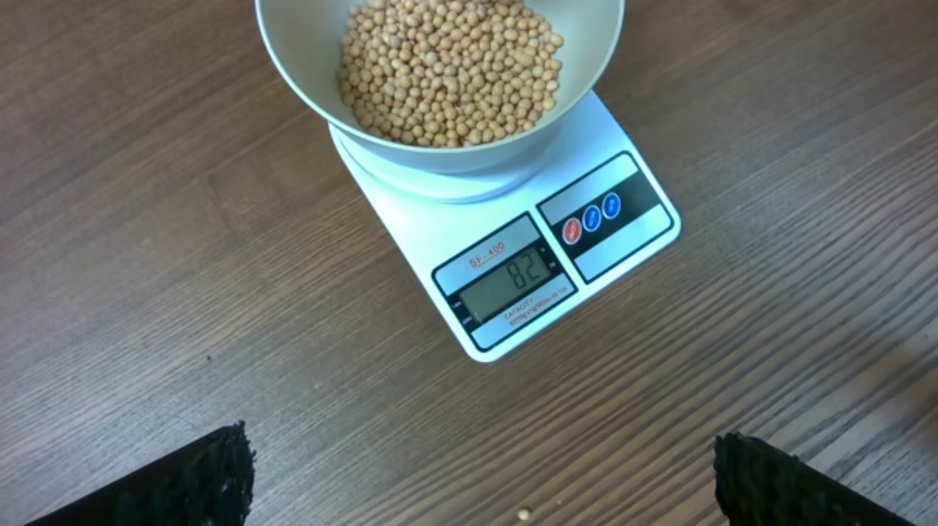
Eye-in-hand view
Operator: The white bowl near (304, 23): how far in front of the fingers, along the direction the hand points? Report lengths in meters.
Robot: 0.204 meters
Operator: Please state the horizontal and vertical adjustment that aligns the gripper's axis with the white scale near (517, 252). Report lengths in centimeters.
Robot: right: 1.2 centimeters, down: 4.2 centimeters
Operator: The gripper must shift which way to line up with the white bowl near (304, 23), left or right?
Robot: left
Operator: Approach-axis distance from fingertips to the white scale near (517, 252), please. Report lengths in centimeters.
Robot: 19.7 centimeters
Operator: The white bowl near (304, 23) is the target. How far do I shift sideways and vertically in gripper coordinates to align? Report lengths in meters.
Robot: left: 0.094 meters, up: 0.077 meters
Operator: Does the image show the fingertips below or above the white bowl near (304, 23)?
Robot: below
